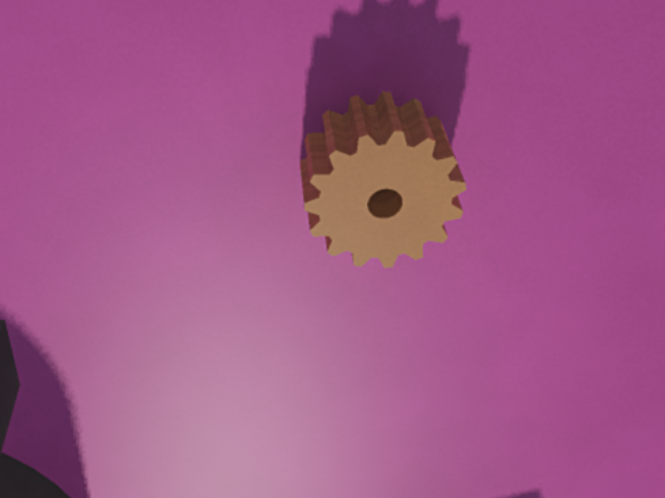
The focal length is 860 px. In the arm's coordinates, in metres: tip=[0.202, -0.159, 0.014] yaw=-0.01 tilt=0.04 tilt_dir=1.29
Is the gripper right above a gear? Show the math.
Gear: pixel (374, 163)
Where the gripper would land: (335, 199)
Gap right in the image ≈ 0.007 m
Gap up in the image ≈ 0.008 m
Image right, in the arm's axes = (cos(yaw), sin(yaw)) = (cos(-0.01), sin(-0.01)) = (1.000, -0.010)
Image up, in the arm's axes = (-sin(yaw), cos(yaw)) = (0.010, 1.000)
Move = gap right × image right + gap up × image up = 0.007 × (1.000, -0.010) + 0.008 × (0.010, 1.000) = (0.007, 0.008) m
Goal = tip + move = (0.202, -0.159) + (0.007, 0.008) = (0.209, -0.151) m
Length of the move = √(0.007² + 0.008²) = 0.011 m
Lined up (within 0.02 m)? 0.011 < 0.02, so yes
